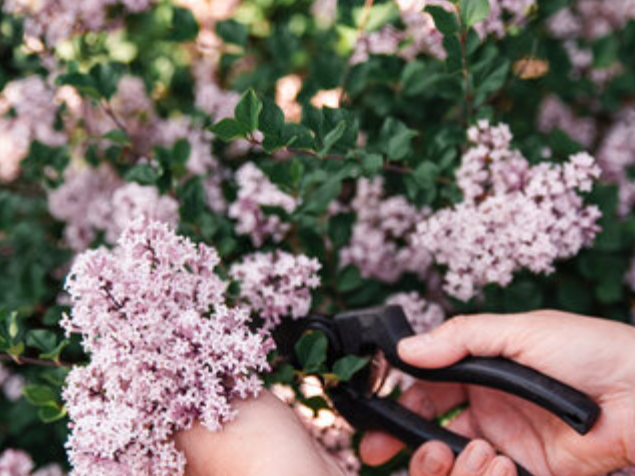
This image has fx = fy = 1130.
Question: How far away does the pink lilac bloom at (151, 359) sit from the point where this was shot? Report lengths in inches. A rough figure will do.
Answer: 20in

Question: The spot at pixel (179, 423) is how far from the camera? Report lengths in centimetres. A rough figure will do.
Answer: 51cm

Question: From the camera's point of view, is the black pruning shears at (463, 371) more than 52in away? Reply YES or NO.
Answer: NO

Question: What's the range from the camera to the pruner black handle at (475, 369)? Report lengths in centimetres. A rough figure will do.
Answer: 56cm

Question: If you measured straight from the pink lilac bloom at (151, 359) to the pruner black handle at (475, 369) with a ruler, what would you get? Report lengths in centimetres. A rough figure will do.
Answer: 16cm

